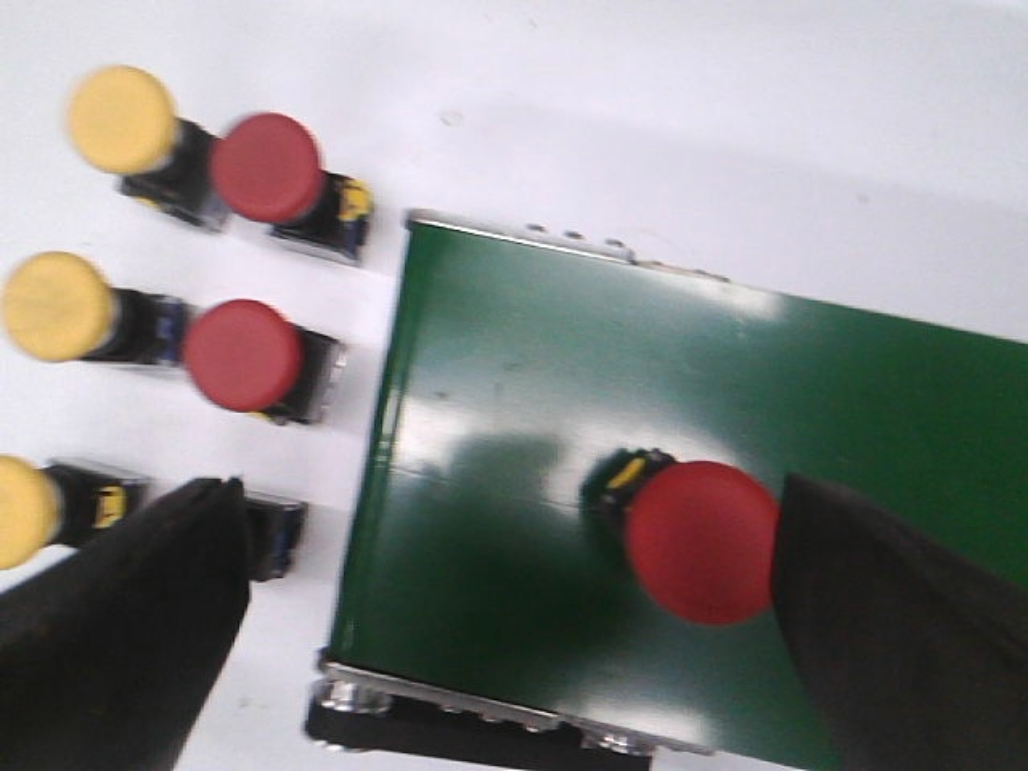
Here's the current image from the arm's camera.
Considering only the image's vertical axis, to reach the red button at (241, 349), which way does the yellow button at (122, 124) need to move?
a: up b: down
b: down

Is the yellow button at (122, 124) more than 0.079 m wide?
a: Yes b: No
b: No

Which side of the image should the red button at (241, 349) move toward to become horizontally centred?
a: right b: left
a: right

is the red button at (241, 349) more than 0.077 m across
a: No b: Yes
a: No

